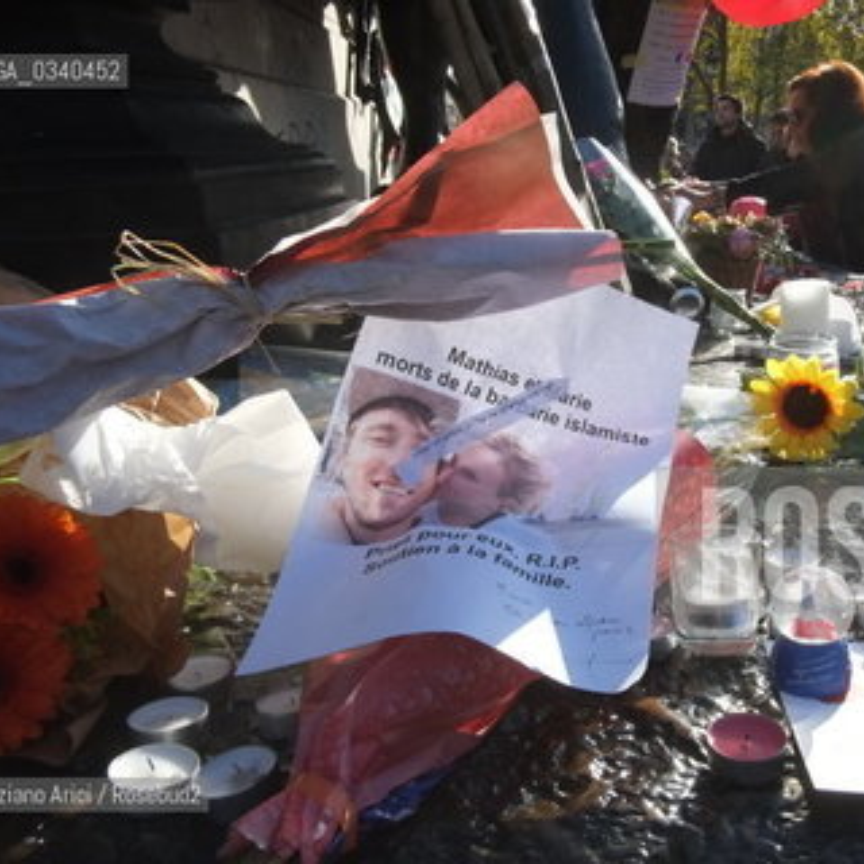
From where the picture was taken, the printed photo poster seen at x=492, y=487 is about 91.1 centimetres away.
